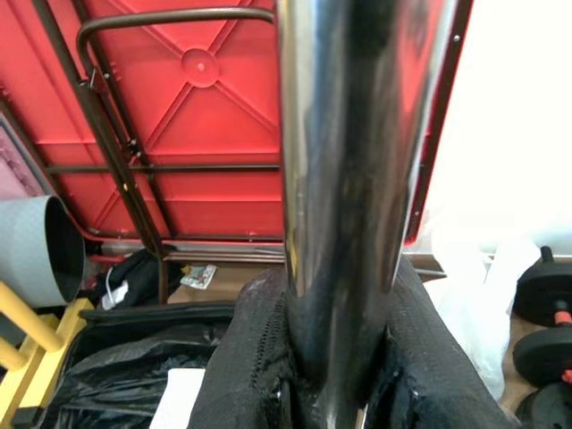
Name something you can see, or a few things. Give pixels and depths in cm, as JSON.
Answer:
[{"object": "pole", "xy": [348, 134], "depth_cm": 5.8}]

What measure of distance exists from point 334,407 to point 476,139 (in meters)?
0.791

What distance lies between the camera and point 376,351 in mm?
66

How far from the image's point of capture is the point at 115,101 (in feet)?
2.197

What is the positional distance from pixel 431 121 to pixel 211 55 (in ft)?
1.296

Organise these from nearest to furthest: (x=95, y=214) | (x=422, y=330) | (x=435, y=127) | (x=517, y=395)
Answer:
(x=422, y=330) → (x=435, y=127) → (x=517, y=395) → (x=95, y=214)

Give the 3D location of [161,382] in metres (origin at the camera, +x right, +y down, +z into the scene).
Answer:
(-0.198, 0.278, 0.584)

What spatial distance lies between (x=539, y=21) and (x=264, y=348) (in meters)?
0.742

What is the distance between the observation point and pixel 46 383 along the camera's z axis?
33.20 inches

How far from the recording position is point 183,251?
3.016ft

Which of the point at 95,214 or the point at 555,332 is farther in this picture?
the point at 95,214

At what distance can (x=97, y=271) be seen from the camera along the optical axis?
1.066m

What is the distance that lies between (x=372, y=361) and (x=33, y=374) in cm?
108.4

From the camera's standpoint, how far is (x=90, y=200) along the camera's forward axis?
875 millimetres

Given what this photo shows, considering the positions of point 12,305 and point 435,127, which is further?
point 12,305

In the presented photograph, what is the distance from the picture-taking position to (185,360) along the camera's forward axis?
1.966 feet

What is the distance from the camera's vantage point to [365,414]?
2.80 inches

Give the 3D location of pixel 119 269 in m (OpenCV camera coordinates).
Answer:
(-0.459, 0.168, 1.011)
